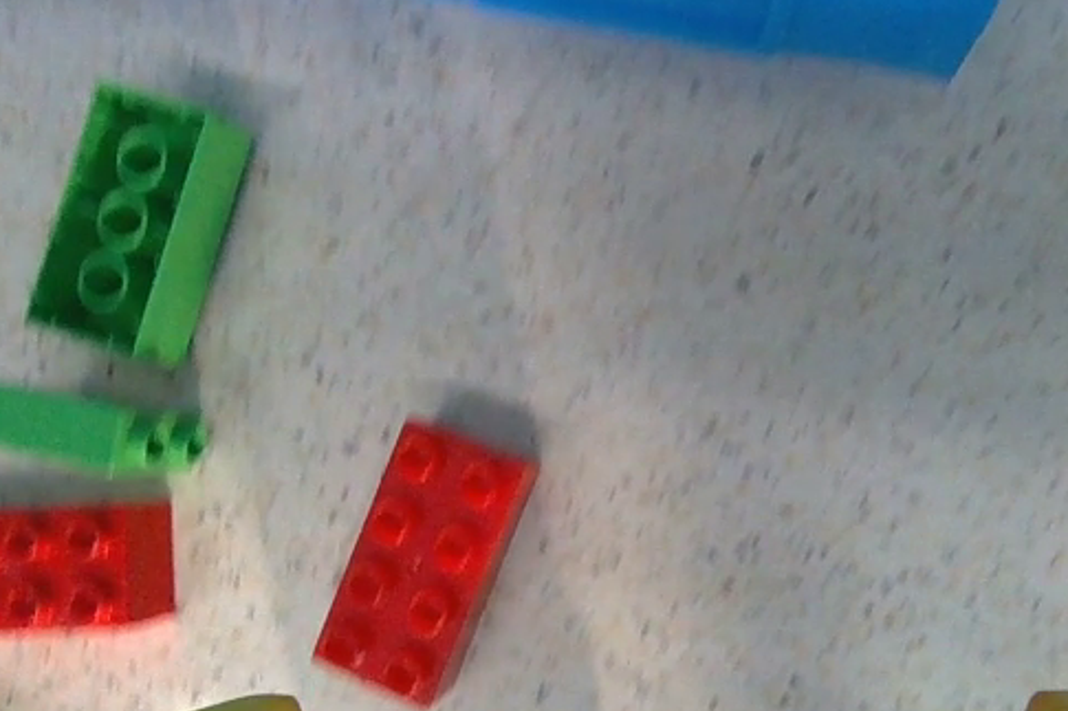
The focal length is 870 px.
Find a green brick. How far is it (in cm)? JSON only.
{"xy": [142, 221], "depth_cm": 21.9}
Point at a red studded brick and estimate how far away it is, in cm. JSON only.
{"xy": [426, 562], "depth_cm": 20.3}
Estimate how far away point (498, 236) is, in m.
0.224
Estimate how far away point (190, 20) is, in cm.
23.4
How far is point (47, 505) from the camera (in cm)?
23.3
